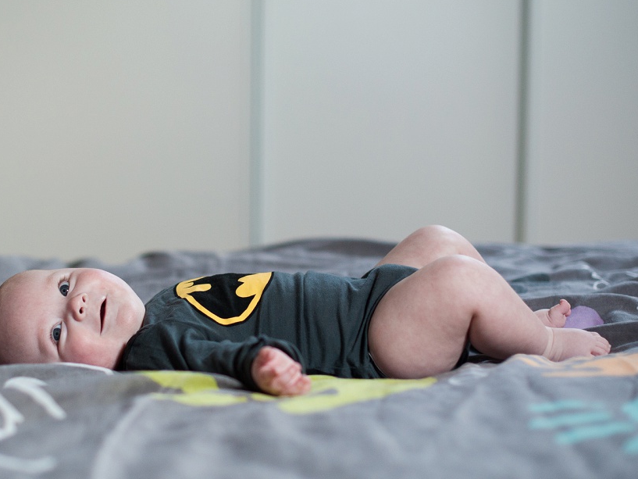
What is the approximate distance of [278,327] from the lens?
3.03ft

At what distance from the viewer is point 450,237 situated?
1167 mm

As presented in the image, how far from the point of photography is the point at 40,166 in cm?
296

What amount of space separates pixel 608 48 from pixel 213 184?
1.88 m

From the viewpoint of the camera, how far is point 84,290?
0.94 meters

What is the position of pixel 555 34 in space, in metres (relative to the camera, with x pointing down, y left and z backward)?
(-0.92, -1.06, -3.12)

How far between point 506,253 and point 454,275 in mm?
844

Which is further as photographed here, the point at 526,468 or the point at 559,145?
the point at 559,145

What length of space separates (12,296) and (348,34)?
2443 millimetres

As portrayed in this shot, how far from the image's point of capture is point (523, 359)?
2.67ft

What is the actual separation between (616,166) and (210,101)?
1.87m

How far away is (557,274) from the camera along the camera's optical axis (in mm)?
1381

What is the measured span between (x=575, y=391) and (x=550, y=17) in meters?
2.83

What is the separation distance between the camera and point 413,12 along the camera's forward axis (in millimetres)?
3088

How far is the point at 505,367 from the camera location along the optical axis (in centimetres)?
76

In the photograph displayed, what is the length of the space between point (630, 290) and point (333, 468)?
872 mm

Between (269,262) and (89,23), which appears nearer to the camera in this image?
(269,262)

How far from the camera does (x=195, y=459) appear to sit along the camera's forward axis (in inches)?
20.6

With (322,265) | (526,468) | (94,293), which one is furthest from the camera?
(322,265)

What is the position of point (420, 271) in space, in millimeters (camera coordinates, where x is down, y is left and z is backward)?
(42, -131, -895)

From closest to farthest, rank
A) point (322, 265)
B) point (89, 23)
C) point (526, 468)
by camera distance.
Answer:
point (526, 468), point (322, 265), point (89, 23)

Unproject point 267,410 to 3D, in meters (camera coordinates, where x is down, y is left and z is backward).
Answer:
(0.16, 0.05, -0.62)

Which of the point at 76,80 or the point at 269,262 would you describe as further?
the point at 76,80
